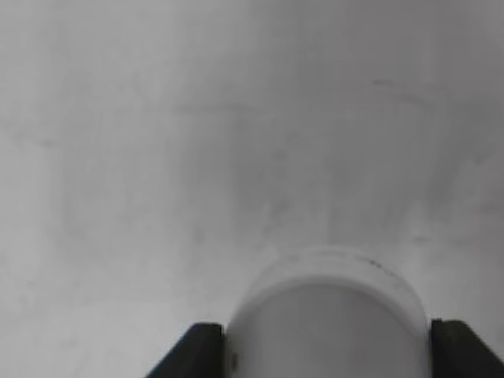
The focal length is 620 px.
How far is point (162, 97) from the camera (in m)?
0.145
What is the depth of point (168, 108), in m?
0.146
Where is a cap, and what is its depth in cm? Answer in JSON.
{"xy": [326, 368], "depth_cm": 10.9}
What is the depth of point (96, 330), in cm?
15.8
